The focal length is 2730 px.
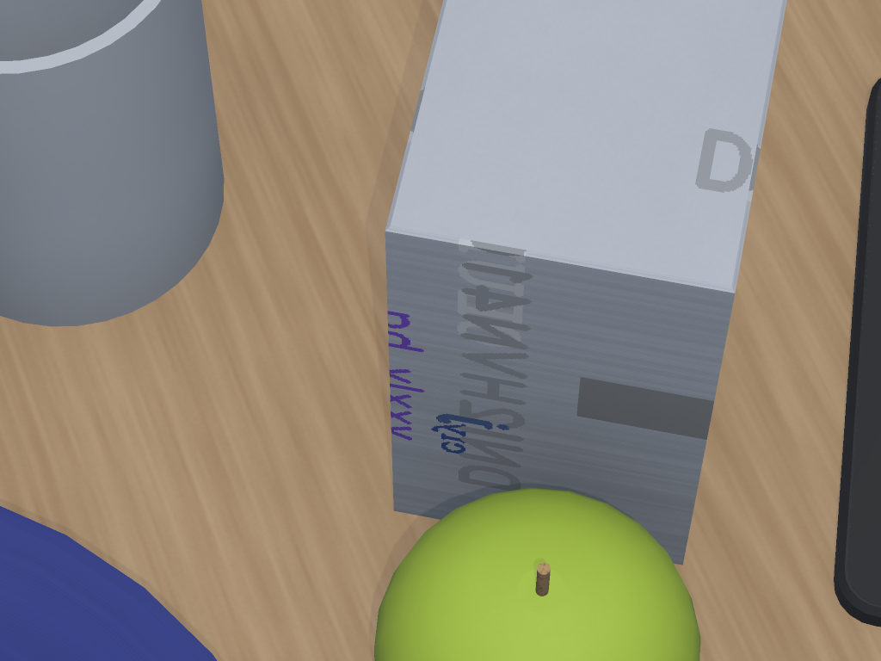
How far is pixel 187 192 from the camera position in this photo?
0.601 m

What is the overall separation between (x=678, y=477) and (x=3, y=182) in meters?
0.152

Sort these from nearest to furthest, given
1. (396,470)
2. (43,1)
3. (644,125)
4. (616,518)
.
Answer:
(644,125) < (616,518) < (396,470) < (43,1)

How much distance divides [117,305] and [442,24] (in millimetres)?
136

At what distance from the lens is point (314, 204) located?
0.635 m

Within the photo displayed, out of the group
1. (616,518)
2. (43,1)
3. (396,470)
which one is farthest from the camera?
(43,1)

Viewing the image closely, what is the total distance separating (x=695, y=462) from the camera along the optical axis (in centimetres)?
54.7

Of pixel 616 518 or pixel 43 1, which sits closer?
pixel 616 518

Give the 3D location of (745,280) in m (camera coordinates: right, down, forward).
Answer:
(0.070, -0.012, 0.625)

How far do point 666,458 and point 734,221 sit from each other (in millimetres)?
71

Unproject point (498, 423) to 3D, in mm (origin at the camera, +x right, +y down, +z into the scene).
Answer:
(12, 19, 549)

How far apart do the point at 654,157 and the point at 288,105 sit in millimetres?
168

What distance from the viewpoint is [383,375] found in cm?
61.3

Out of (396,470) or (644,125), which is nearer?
(644,125)

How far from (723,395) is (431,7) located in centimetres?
12.5

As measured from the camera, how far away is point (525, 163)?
1.637 feet

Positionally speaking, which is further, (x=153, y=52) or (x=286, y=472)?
(x=286, y=472)

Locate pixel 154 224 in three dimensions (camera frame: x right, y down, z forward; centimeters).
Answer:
(-6.3, -2.3, 59.7)

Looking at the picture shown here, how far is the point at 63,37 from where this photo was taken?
2.093ft

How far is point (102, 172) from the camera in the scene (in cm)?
56.9

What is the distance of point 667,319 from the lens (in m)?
0.500

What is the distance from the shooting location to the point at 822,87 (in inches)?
25.63

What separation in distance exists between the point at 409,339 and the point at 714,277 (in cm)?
6.8
